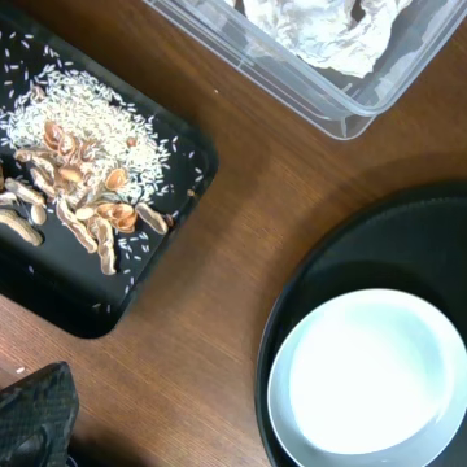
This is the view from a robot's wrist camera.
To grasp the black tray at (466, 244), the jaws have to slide right.
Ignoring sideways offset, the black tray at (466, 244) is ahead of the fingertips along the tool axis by 10.9 in.
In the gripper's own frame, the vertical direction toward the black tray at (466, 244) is down.
